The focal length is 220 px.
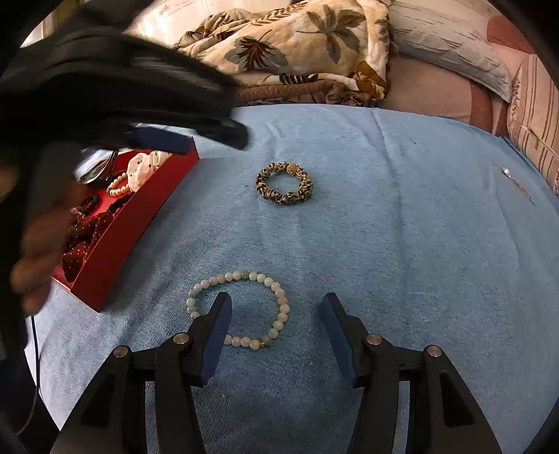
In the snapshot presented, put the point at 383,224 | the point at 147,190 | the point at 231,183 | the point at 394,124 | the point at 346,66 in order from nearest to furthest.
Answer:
the point at 383,224 < the point at 147,190 < the point at 231,183 < the point at 394,124 < the point at 346,66

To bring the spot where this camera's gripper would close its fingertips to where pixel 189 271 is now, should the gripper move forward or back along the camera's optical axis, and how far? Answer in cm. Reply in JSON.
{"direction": "forward", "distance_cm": 1.9}

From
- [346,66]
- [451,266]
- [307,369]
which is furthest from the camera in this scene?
[346,66]

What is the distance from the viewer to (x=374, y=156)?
222 mm

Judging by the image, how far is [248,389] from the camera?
9.1 centimetres

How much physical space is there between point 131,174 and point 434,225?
334mm

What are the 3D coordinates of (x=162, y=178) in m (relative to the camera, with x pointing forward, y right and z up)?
(0.205, -0.124, 0.068)

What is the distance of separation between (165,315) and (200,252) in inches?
2.21

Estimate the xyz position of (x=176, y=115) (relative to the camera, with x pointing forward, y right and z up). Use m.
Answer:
(0.074, -0.043, 0.054)

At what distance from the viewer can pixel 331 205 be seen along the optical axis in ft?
0.585

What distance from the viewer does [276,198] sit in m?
0.185

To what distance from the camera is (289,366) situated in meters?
0.099

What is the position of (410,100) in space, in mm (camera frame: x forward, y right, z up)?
(351, 318, 333)

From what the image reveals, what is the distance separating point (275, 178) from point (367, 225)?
104 millimetres

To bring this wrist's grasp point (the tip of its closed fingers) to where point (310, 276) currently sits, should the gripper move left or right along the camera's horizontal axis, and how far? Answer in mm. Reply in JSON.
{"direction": "right", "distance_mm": 21}

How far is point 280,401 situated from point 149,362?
0.214 ft

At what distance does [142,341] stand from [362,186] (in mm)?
223

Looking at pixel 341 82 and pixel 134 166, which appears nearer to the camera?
pixel 134 166

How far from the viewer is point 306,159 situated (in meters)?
0.231

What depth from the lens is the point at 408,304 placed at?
0.111 metres

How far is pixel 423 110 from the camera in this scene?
354mm

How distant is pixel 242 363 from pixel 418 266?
130 mm

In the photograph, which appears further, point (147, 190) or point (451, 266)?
point (147, 190)

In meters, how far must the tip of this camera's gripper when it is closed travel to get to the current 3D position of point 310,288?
0.021

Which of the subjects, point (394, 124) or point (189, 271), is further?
point (394, 124)

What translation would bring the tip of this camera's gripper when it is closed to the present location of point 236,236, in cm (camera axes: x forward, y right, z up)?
(3.8, -3.2, 4.0)

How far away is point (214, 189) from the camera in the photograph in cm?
21.5
